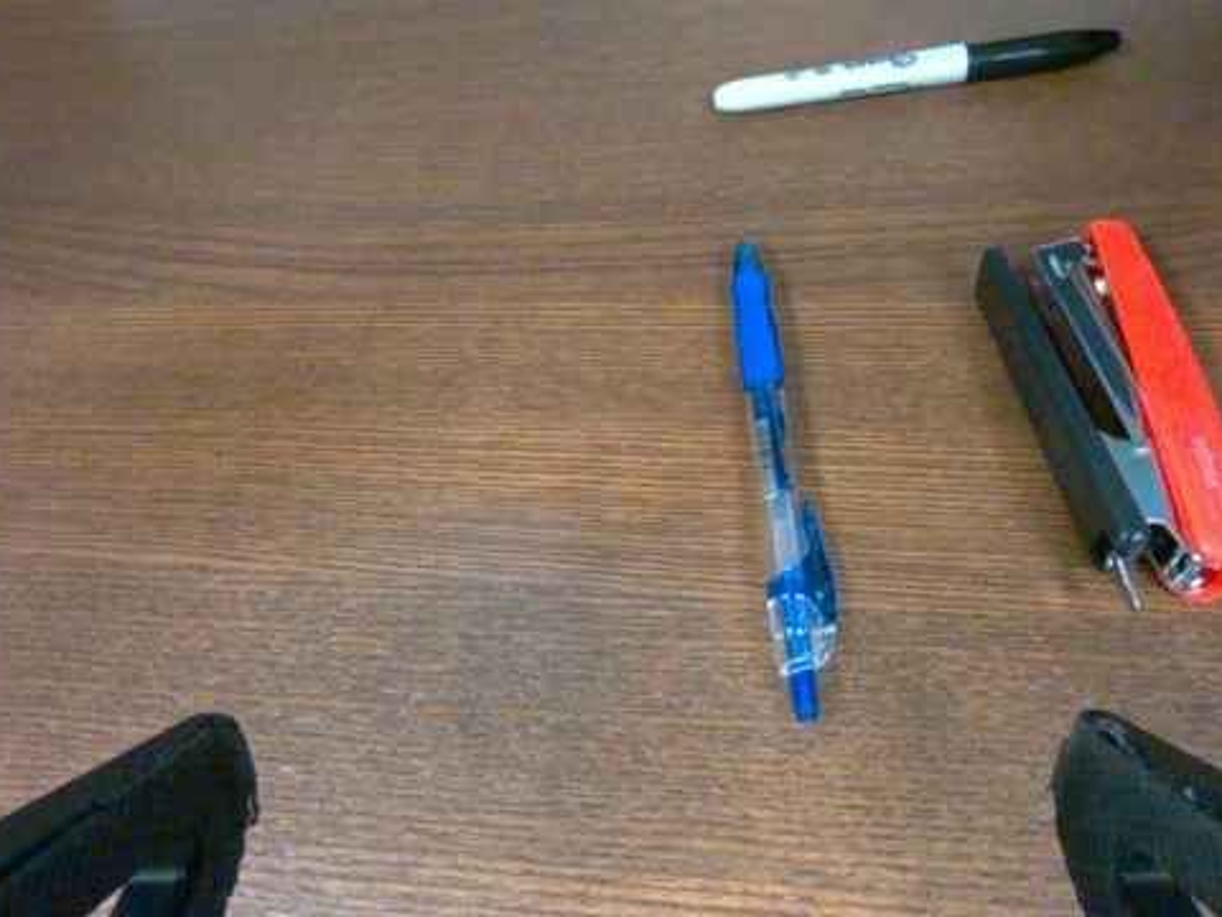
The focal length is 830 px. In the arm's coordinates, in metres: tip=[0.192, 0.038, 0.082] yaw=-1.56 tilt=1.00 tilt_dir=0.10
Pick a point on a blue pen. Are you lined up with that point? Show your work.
Blue pen: at (800, 594)
Where the gripper would land, going straight down: (723, 846)
Error right in the picture ~ 0.021 m
Error up in the picture ~ 0.052 m
Picture right, in the arm's axes = (cos(yaw), sin(yaw)) = (cos(-1.56), sin(-1.56)) = (0.011, -1.000)
Picture up, in the arm's axes = (-sin(yaw), cos(yaw)) = (1.000, 0.011)
Move = error right * picture right + error up * picture up = 0.021 * (0.011, -1.000) + 0.052 * (1.000, 0.011) = (0.052, -0.020) m
Target = tip + move = (0.192, 0.038) + (0.052, -0.020) = (0.244, 0.018) m
Distance to move = sqrt(0.052**2 + (-0.020)**2) = 0.056 m
Lined up (within 0.02 m)? 0.056 >= 0.02, so no
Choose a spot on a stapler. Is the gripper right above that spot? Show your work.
Stapler: at (1088, 332)
Where the gripper would land, going straight down: (723, 846)
Error right in the picture ~ 0.097 m
Error up in the picture ~ 0.115 m
Picture right, in the arm's axes = (cos(yaw), sin(yaw)) = (cos(-1.56), sin(-1.56)) = (0.011, -1.000)
Picture up, in the arm's axes = (-sin(yaw), cos(yaw)) = (1.000, 0.011)
Move = error right * picture right + error up * picture up = 0.097 * (0.011, -1.000) + 0.115 * (1.000, 0.011) = (0.116, -0.096) m
Target = tip + move = (0.192, 0.038) + (0.116, -0.096) = (0.308, -0.058) m
Distance to move = sqrt(0.116**2 + (-0.096)**2) = 0.151 m
Lined up (within 0.02 m)? 0.151 >= 0.02, so no
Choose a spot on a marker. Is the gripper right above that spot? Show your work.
Marker: at (948, 64)
Where the gripper would land, going straight down: (723, 846)
Error right in the picture ~ 0.086 m
Error up in the picture ~ 0.240 m
Picture right, in the arm's axes = (cos(yaw), sin(yaw)) = (cos(-1.56), sin(-1.56)) = (0.011, -1.000)
Picture up, in the arm's axes = (-sin(yaw), cos(yaw)) = (1.000, 0.011)
Move = error right * picture right + error up * picture up = 0.086 * (0.011, -1.000) + 0.240 * (1.000, 0.011) = (0.241, -0.083) m
Target = tip + move = (0.192, 0.038) + (0.241, -0.083) = (0.433, -0.045) m
Distance to move = sqrt(0.241**2 + (-0.083)**2) = 0.255 m
Lined up (within 0.02 m)? 0.255 >= 0.02, so no
